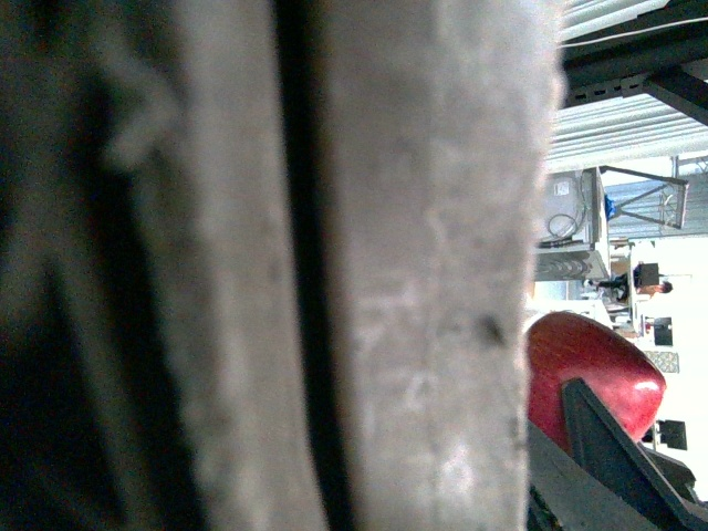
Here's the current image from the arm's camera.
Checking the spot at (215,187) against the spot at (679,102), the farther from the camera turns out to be the spot at (679,102).
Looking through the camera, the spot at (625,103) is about 26 inches away.
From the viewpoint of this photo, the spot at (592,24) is 23 inches away.
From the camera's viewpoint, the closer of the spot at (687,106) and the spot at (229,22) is the spot at (229,22).
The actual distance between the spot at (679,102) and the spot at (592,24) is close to 6 inches.
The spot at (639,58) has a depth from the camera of 22 inches.
